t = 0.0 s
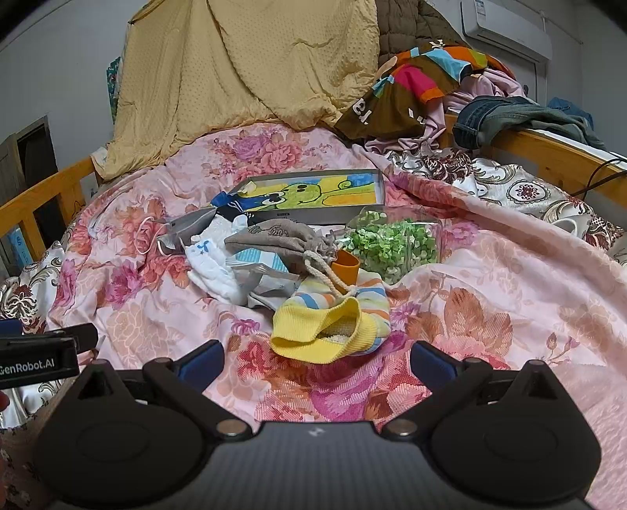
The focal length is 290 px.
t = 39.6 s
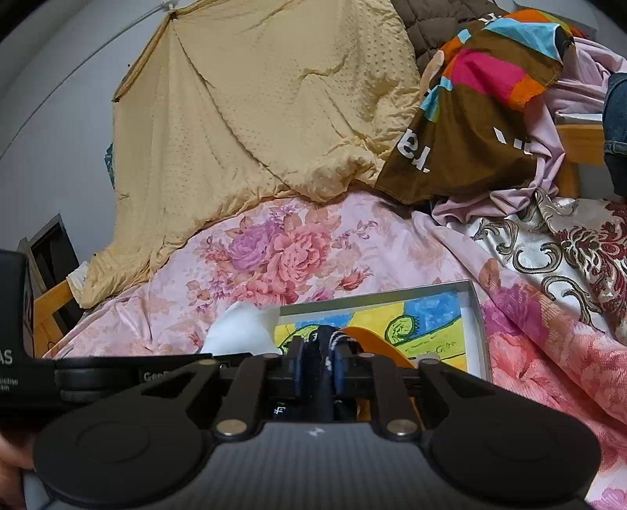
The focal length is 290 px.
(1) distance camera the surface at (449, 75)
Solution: around 0.385m
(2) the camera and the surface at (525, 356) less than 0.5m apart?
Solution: yes
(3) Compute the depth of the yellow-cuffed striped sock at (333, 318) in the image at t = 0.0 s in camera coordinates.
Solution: around 0.259m
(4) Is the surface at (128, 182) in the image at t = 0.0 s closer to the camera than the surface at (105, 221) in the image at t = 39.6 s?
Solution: yes
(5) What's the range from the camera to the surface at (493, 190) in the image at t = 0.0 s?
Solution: around 0.458m
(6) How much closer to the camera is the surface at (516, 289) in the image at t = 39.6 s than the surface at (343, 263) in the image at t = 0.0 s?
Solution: 0.125m
